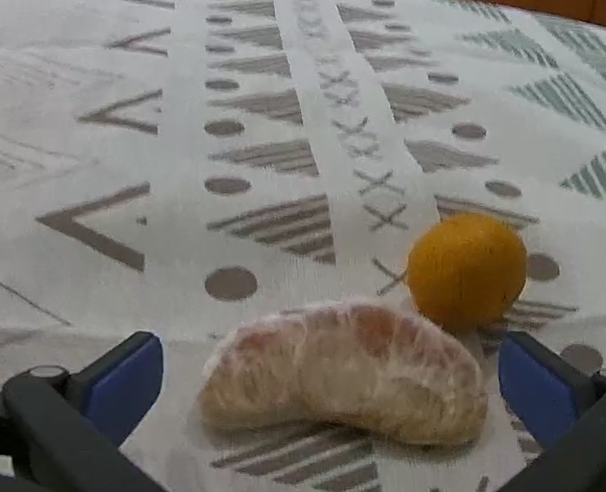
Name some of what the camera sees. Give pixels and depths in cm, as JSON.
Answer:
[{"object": "worktop", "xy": [14, 159], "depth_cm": 25.6}]

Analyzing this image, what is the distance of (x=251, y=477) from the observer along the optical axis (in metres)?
0.166

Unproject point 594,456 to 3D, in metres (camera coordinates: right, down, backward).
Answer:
(0.039, 0.029, -0.072)

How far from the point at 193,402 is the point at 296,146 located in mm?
140

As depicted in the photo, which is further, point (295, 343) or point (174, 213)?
point (174, 213)

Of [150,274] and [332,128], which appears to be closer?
[150,274]

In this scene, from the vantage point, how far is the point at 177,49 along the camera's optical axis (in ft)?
1.149

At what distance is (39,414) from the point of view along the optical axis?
0.082 meters

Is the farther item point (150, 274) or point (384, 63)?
point (384, 63)

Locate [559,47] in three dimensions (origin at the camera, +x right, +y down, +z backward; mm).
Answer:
(199, -152, -423)

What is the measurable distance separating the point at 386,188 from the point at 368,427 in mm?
116

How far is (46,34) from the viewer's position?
35.9 centimetres

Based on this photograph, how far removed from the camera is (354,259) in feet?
0.768

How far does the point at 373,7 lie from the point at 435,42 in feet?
0.229

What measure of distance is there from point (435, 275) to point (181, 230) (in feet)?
0.320

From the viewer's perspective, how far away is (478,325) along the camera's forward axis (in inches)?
8.20

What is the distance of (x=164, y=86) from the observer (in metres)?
0.314

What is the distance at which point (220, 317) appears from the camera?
21.0cm
